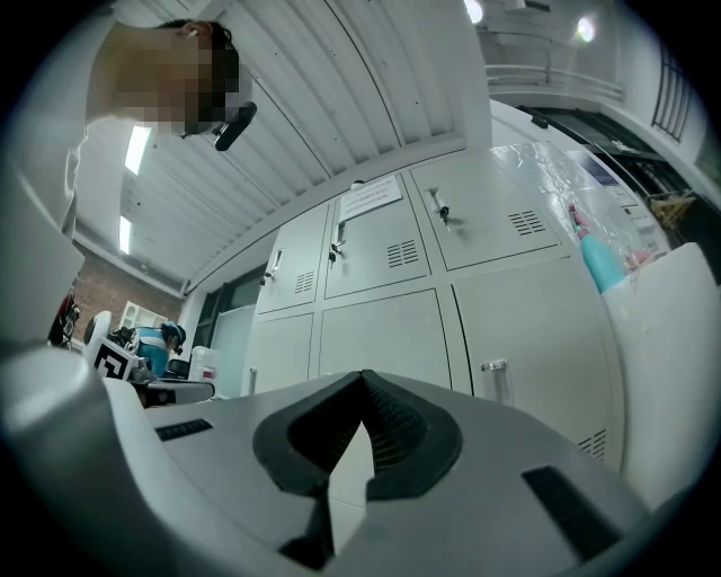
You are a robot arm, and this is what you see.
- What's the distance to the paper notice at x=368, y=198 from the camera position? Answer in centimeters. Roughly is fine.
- Roughly 52 cm.
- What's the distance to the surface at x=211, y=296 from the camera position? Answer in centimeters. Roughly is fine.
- Roughly 293 cm.
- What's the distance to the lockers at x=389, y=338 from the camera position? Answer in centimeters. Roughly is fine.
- Roughly 31 cm.
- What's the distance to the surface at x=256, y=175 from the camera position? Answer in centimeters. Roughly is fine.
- Roughly 137 cm.
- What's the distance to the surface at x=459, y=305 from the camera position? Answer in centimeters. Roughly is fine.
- Roughly 28 cm.
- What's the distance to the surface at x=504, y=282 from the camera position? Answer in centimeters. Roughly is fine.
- Roughly 25 cm.
